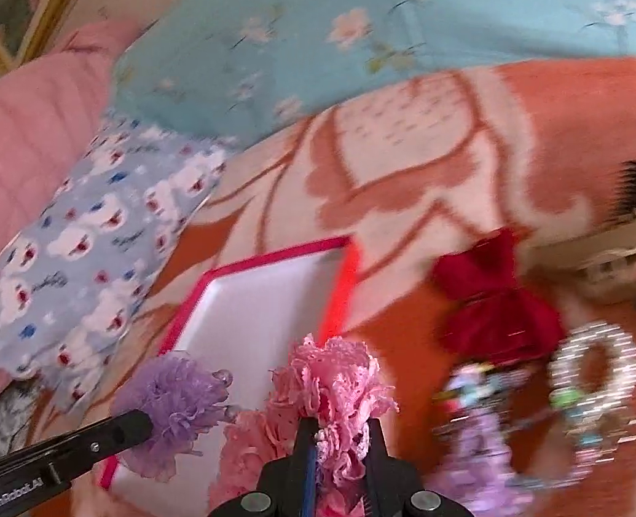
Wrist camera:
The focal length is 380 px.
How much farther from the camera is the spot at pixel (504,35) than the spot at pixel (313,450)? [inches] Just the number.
11.5
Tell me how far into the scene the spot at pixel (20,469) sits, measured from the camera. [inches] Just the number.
3.9
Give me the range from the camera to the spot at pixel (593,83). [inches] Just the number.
12.6
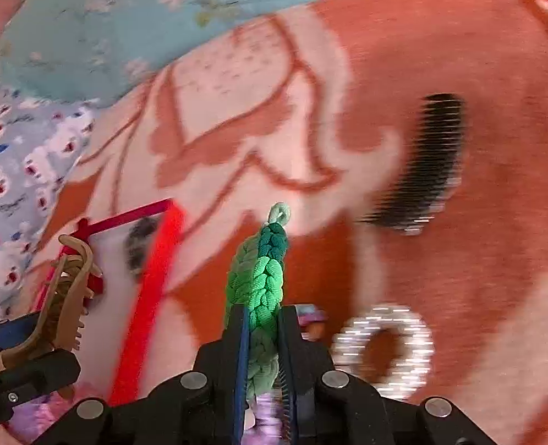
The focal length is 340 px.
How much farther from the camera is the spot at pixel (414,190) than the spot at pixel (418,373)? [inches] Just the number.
3.0
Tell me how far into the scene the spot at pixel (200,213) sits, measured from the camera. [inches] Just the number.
13.4
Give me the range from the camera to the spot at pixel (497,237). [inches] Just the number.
6.7
